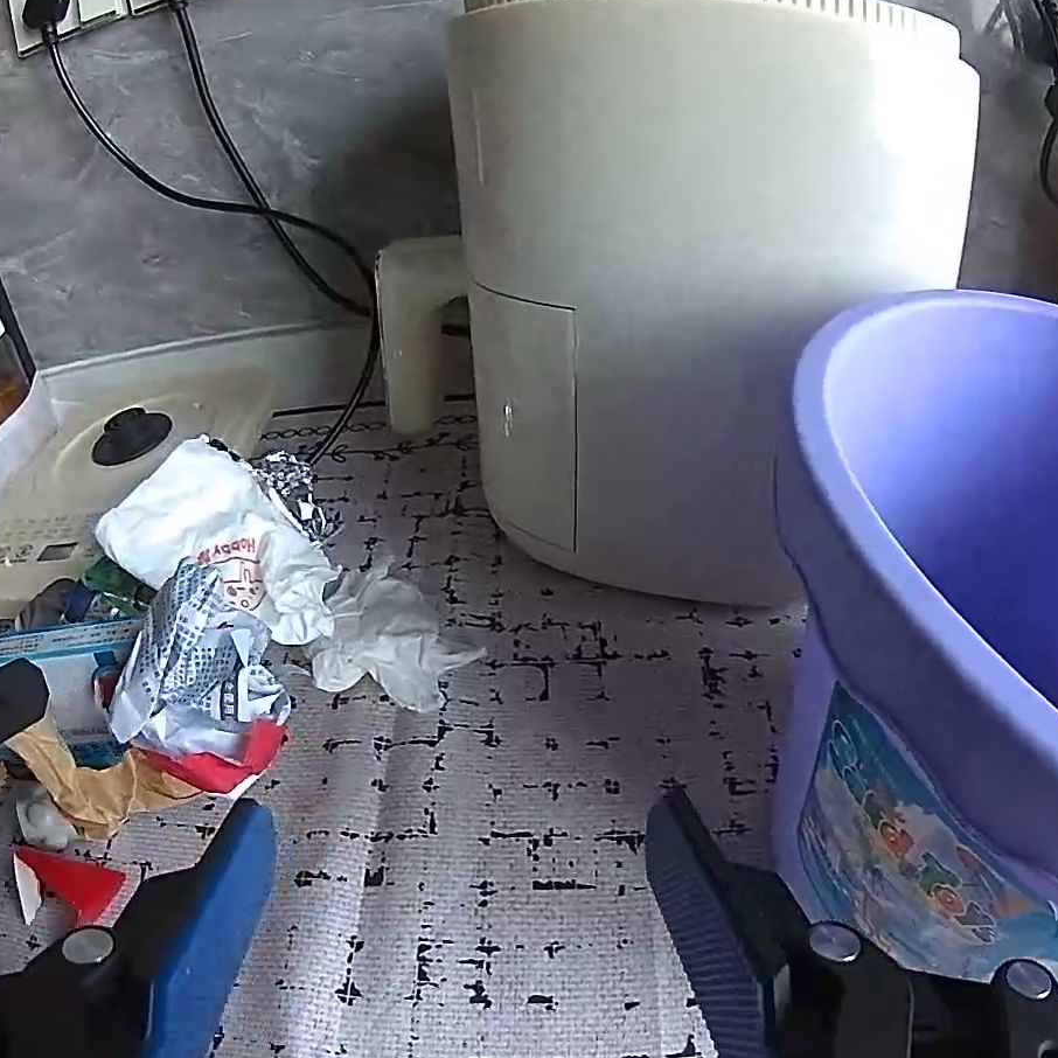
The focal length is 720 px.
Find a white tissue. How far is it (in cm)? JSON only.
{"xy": [383, 635], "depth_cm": 28.4}
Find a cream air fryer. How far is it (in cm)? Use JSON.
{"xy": [694, 161], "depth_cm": 17.5}
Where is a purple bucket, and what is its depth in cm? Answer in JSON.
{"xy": [1044, 704], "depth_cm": 7.1}
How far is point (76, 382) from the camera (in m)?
0.484
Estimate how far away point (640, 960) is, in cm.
20.6
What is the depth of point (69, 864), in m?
0.242
